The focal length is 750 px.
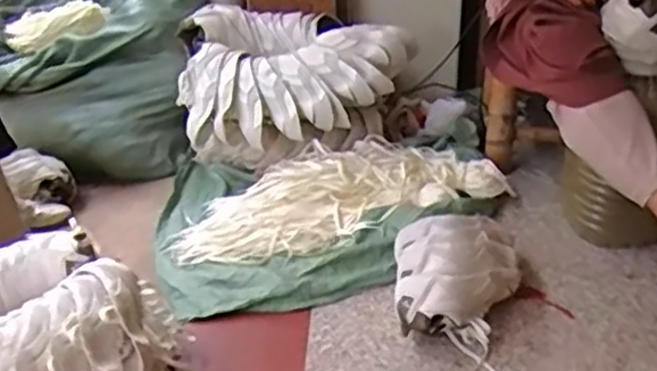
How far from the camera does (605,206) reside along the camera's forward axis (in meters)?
1.397

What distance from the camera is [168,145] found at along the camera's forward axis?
1770 millimetres

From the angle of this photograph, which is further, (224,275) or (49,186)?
(49,186)

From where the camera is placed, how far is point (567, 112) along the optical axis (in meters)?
1.269

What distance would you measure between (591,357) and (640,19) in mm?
537

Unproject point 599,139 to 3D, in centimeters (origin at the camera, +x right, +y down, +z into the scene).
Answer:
(43.7, -7.4, 122.5)

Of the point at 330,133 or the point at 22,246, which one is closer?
the point at 22,246

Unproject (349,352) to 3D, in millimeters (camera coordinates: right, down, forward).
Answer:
(34, 270, 1228)

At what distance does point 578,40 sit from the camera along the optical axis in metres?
1.224

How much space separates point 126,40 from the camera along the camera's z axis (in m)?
1.699

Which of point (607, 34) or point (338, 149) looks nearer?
point (607, 34)

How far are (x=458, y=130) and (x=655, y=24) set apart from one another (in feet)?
1.759

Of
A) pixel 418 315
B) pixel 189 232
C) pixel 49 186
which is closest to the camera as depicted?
pixel 418 315

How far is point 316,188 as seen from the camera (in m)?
1.491

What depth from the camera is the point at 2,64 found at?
6.155 ft

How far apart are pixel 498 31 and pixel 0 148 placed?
3.591 feet

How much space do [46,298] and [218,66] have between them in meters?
0.658

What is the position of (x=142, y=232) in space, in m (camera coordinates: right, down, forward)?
(-0.406, 0.103, 1.645)

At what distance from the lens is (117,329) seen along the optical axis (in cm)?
104.3

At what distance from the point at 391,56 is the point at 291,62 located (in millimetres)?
205

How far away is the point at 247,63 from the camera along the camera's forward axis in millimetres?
1539

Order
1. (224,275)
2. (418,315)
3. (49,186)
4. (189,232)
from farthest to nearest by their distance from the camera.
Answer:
(49,186) → (189,232) → (224,275) → (418,315)

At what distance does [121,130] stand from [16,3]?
1.599 ft
